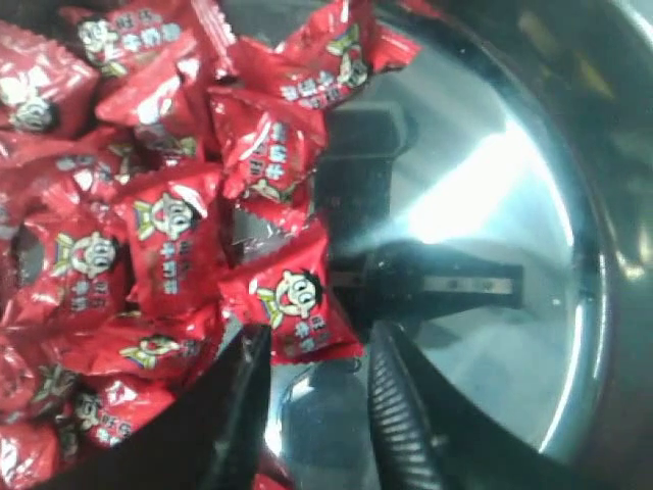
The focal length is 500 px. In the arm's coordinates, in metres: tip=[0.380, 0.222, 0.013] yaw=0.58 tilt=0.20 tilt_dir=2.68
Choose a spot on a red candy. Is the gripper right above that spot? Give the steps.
Red candy: at (46, 84)
Going straight down, the gripper lands at: (325, 342)
Error right in the image: about -0.063 m
Error up in the image: about 0.062 m
Image right, in the arm's axes = (cos(yaw), sin(yaw)) = (cos(0.58), sin(0.58)) = (0.836, 0.548)
Image up, in the arm's axes = (-sin(yaw), cos(yaw)) = (-0.548, 0.836)
Move = error right * image right + error up * image up = -0.063 * (0.836, 0.548) + 0.062 * (-0.548, 0.836) = (-0.087, 0.017) m
New position = tip + move = (0.380, 0.222) + (-0.087, 0.017) = (0.293, 0.239) m
Length of the move = sqrt((-0.087)^2 + 0.017^2) = 0.089 m
Lined up (within 0.02 m)? 0.089 >= 0.02, so no
